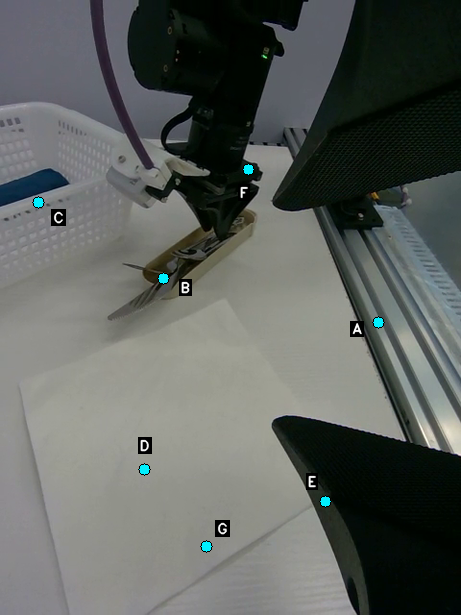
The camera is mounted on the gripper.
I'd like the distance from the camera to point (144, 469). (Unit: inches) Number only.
10.6
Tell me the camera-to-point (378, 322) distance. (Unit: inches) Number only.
15.8
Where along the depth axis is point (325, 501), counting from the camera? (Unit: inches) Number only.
3.5
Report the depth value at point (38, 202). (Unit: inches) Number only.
13.2
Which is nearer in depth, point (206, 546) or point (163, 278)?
point (206, 546)
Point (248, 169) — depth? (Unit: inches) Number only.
14.8
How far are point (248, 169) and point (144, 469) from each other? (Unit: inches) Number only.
11.2
